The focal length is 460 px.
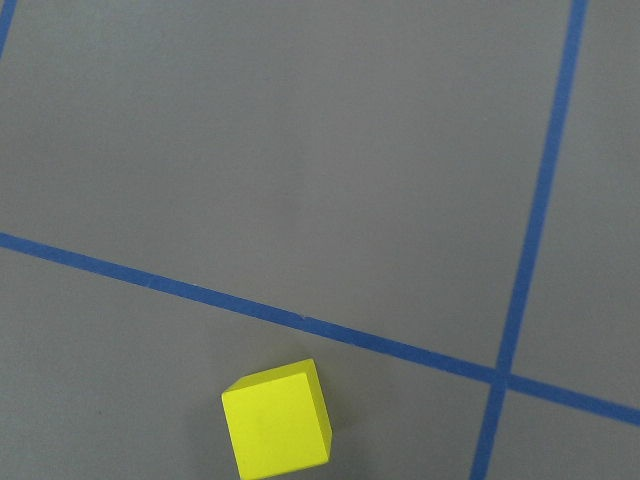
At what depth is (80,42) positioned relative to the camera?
0.303 meters

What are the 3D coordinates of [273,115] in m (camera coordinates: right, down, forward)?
(-0.029, -0.080, 0.293)

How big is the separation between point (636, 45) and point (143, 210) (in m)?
0.324

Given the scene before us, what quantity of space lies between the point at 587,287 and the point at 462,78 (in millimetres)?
147

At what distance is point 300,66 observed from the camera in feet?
0.966

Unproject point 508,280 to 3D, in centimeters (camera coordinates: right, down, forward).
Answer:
(11.2, 2.3, 27.7)

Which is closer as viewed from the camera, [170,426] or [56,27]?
[170,426]

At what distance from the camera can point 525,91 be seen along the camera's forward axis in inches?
11.27

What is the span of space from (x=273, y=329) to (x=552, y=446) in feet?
0.576

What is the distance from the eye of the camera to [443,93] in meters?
0.288

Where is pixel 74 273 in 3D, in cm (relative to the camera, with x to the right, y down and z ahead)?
(-15.4, 2.0, 29.1)

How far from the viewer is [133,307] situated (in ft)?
0.942

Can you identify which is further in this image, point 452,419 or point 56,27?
point 56,27

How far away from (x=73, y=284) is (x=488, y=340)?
25.6cm

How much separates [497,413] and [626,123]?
0.630 ft

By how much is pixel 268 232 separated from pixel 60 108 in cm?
15.9

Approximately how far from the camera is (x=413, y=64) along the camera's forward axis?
11.45 inches

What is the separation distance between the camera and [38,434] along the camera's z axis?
0.930 feet

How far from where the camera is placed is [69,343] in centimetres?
28.7

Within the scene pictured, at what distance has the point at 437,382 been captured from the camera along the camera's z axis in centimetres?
27.4
